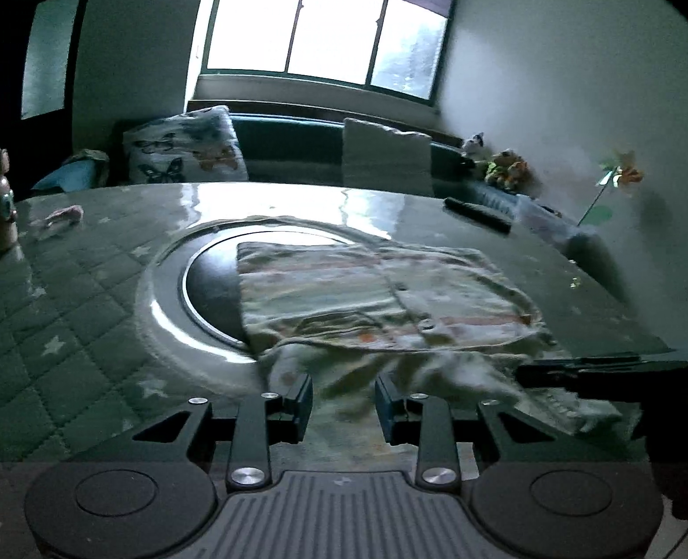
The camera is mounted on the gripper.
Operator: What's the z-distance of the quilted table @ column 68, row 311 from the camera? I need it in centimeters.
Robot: The camera is 22.0 centimeters from the quilted table @ column 68, row 311.
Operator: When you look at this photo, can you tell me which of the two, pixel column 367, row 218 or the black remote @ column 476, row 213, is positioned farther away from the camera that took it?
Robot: The black remote @ column 476, row 213 is deeper.
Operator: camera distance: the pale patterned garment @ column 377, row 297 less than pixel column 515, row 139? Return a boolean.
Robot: True
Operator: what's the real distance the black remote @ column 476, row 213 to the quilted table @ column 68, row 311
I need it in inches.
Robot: That's roughly 29.0 inches.
